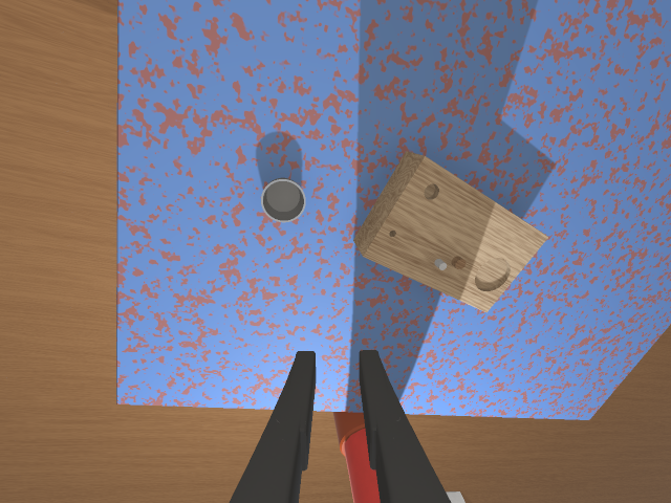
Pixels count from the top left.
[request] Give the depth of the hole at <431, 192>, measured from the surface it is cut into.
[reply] 8 millimetres.
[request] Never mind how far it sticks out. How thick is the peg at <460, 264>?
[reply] 12 millimetres.
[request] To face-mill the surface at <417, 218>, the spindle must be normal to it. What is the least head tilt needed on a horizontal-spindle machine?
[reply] 90°.
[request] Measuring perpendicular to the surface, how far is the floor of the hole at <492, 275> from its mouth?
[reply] 6 millimetres.
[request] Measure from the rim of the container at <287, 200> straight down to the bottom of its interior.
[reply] 21 millimetres.
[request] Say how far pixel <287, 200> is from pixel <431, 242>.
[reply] 154 millimetres.
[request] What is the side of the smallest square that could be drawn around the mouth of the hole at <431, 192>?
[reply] 15 millimetres.
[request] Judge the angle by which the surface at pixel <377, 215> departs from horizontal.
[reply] 90°.
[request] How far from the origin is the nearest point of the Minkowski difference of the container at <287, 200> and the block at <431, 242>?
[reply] 71 millimetres.
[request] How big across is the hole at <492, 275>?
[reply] 44 millimetres.
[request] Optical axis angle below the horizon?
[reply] 63°.
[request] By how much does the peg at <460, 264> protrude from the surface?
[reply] 8 millimetres.
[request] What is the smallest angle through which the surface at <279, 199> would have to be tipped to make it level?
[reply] 0°.
